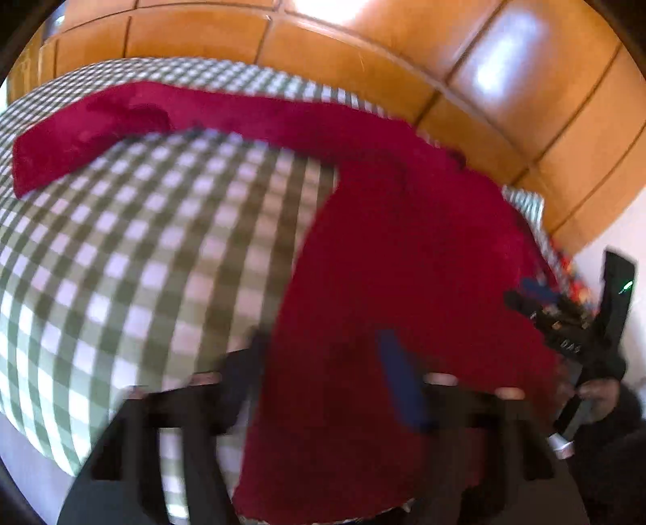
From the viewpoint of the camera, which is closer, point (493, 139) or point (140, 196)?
point (140, 196)

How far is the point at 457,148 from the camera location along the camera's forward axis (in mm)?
486

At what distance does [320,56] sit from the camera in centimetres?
36.2

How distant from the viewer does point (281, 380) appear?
0.12 metres

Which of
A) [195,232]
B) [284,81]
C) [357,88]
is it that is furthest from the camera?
[357,88]

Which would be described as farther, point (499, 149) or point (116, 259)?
point (499, 149)

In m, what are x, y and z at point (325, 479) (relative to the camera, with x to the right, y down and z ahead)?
(0.001, 0.109, 0.095)

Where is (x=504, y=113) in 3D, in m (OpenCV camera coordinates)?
(0.426, -0.367, 0.373)

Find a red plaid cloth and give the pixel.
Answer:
(573, 283)

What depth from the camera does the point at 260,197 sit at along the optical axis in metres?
0.18

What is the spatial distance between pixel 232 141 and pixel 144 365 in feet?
0.68

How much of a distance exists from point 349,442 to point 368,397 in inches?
1.15

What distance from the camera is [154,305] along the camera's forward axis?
0.356 ft

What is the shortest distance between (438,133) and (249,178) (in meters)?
0.50

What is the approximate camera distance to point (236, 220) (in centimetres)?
15.7

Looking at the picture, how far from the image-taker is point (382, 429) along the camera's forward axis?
0.390 ft

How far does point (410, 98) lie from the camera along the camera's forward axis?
41.5 centimetres

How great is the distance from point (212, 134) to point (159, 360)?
21.0 cm

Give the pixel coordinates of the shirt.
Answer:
[404,263]
